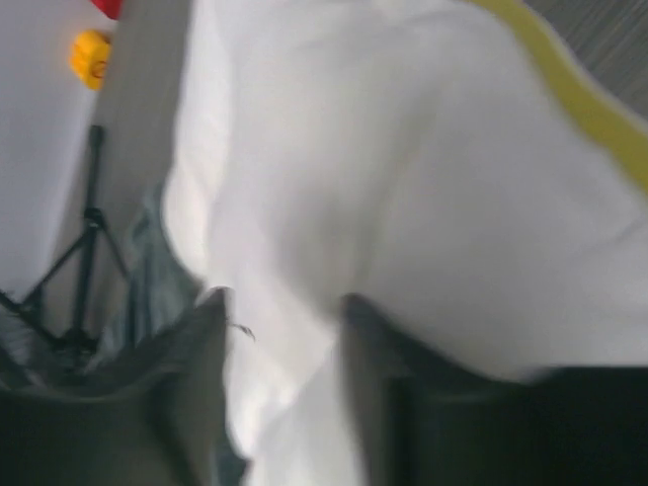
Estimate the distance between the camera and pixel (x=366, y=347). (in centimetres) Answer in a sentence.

Pixel (x=366, y=347) sits about 10.4 centimetres away.

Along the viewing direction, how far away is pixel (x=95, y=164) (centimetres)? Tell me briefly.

56.1 centimetres.

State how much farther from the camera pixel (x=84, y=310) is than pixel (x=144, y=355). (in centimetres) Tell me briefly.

Something like 53.2 centimetres.

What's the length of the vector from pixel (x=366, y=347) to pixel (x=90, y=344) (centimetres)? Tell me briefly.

65.9 centimetres

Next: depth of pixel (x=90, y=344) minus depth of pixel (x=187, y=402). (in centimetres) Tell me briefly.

Just about 54.8 centimetres.

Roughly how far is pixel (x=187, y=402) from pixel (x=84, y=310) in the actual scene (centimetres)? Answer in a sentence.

I get 62.5 centimetres.

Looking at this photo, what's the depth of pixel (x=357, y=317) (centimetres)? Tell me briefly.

Close to 11.9 centimetres.

